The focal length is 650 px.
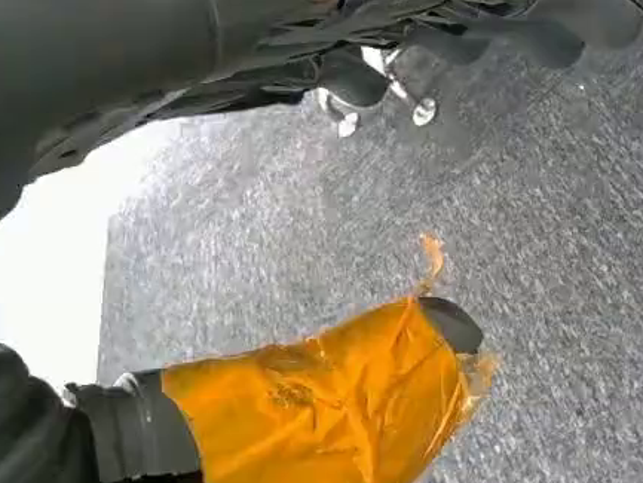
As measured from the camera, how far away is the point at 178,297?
1509mm

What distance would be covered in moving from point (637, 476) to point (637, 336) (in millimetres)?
143

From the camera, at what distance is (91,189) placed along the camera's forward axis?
85.92 inches

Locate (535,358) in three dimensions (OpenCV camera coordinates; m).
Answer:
(0.251, 0.138, 0.723)

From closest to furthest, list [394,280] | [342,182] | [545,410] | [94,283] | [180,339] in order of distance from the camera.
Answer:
[545,410], [394,280], [342,182], [180,339], [94,283]

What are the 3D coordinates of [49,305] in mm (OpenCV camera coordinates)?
(-685, 168, 1813)

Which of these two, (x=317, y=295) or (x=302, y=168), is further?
(x=302, y=168)

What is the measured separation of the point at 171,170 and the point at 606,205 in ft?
4.474

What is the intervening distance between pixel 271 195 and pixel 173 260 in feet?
1.197

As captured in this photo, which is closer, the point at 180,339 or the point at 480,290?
the point at 480,290

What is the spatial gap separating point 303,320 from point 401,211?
0.836ft

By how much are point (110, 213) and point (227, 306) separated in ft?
3.008

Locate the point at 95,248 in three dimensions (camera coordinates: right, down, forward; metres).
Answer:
(-0.625, 0.023, 1.980)

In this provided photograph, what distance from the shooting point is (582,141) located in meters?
0.793

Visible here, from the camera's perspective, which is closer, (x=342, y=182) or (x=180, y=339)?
(x=342, y=182)

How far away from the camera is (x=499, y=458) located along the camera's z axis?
71.0 centimetres

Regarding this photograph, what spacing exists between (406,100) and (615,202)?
505 mm

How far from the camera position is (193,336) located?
1.389 m

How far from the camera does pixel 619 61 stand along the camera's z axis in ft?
2.621

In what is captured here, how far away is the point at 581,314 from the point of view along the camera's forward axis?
69.8cm

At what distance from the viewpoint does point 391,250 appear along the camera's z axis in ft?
3.316

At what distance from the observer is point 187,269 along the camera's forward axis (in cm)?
152.9

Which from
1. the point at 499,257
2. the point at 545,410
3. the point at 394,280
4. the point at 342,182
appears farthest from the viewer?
the point at 342,182
